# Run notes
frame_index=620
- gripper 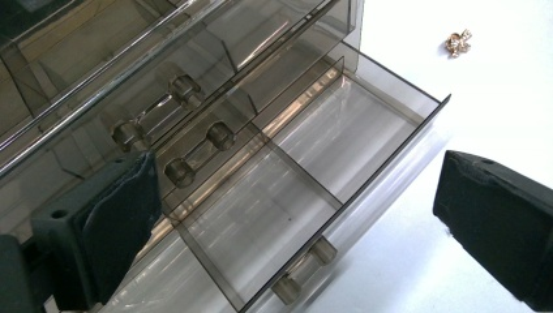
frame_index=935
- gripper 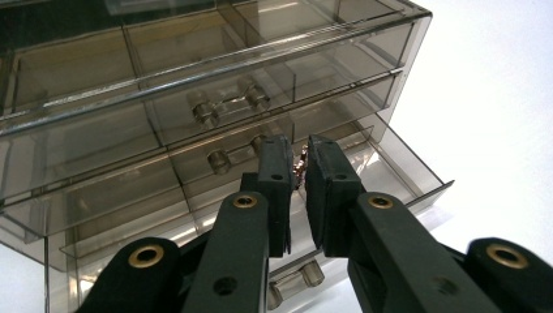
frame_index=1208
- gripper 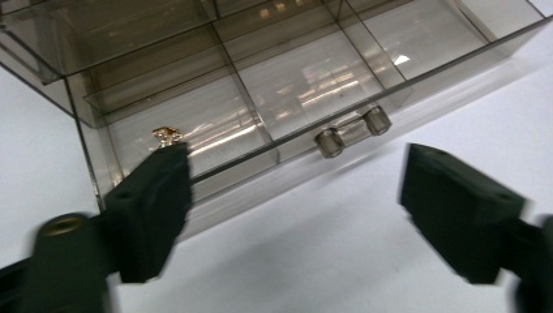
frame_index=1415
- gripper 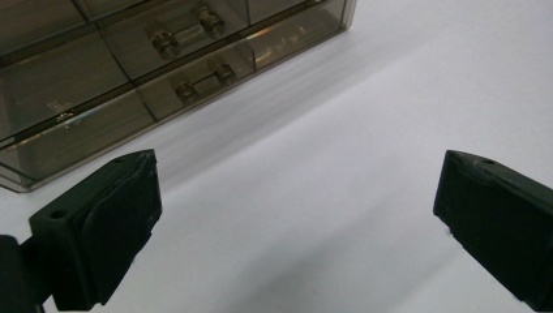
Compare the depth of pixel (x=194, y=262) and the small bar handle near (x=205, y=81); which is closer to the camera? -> pixel (x=194, y=262)
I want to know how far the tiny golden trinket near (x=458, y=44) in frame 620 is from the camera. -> 187 mm
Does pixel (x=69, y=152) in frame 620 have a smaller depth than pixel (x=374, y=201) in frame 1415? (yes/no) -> yes
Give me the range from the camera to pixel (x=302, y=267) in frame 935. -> 151 mm
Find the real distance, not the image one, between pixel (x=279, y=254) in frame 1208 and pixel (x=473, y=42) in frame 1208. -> 165 mm
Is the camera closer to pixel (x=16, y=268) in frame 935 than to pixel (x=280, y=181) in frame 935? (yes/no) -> no
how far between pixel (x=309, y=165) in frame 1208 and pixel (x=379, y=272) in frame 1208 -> 57 mm
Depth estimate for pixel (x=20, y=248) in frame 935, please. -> 139 mm
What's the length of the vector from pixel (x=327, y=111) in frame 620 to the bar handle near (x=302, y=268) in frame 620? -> 100 mm
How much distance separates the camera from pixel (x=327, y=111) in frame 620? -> 187 mm
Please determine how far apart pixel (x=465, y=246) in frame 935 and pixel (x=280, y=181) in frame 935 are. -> 161 mm
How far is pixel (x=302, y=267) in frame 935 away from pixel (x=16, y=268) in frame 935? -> 171 mm
